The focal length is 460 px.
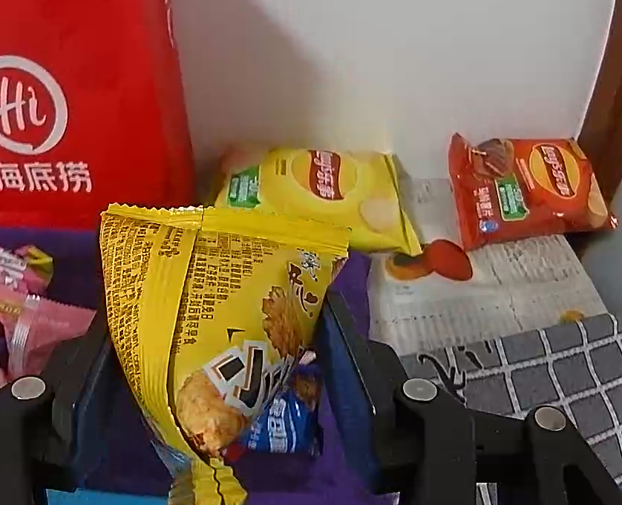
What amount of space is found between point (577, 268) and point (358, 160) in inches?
9.88

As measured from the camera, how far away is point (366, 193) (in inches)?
15.82

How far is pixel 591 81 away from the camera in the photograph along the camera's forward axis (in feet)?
1.415

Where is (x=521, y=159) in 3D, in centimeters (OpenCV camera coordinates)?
(22.2, -8.7, 43.4)

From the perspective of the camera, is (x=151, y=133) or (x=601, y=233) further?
(x=601, y=233)

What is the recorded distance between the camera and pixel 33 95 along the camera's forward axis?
26.3 cm

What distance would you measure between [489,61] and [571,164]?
0.141 meters

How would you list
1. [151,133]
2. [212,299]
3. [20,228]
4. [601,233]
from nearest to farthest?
[212,299] < [151,133] < [20,228] < [601,233]

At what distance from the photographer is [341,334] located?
103 mm

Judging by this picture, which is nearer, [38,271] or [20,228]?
[38,271]

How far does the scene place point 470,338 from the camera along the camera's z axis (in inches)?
13.54

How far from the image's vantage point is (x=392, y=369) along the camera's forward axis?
9.3 cm

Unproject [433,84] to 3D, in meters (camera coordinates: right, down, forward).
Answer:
(0.124, -0.158, 0.416)

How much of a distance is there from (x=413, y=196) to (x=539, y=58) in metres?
0.202

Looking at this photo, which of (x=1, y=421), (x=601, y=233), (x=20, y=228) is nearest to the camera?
(x=1, y=421)

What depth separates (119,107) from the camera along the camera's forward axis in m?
0.277

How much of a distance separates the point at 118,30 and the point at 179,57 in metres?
0.130

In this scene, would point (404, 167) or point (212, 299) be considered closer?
point (212, 299)

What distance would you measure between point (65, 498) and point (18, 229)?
259 mm

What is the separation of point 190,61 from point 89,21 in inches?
5.57

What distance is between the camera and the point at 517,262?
0.410 m

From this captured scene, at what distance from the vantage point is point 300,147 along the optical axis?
0.446 meters

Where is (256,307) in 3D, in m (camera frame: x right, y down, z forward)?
(-0.011, 0.012, 0.096)
